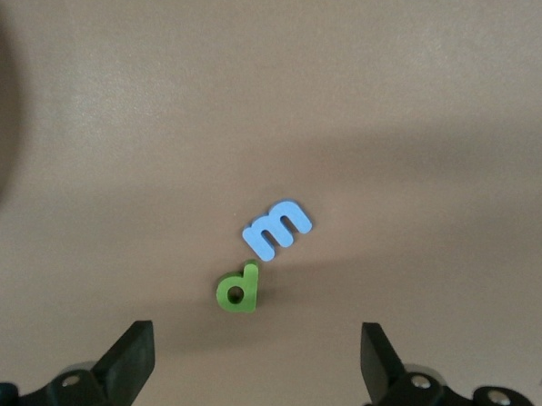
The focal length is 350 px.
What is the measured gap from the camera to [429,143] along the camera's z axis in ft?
0.66

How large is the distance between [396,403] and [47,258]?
20.9 centimetres

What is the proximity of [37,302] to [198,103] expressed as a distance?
0.526ft

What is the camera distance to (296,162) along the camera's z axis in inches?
7.95

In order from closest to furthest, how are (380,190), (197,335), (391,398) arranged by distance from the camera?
1. (391,398)
2. (380,190)
3. (197,335)

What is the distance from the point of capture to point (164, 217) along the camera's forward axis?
209 millimetres

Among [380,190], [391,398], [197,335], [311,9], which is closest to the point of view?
[391,398]

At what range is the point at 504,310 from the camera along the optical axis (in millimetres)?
223

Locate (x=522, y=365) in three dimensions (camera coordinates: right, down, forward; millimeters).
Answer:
(171, 111, 232)

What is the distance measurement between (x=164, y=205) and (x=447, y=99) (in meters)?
0.17

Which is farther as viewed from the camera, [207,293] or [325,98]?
[207,293]

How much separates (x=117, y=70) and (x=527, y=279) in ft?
0.90

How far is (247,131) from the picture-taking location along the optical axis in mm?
198

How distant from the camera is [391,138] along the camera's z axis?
19.9cm

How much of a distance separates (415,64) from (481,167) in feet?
0.24

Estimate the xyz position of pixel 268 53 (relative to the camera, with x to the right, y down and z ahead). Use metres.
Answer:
(-0.001, -0.080, 0.190)

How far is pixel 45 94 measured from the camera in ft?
0.64

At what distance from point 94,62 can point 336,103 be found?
0.13 metres

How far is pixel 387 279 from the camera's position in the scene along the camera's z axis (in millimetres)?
218

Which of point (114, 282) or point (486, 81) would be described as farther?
point (114, 282)

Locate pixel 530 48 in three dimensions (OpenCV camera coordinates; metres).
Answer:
(0.141, -0.084, 0.189)

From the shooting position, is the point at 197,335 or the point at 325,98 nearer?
the point at 325,98

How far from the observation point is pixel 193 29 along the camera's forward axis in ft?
0.61
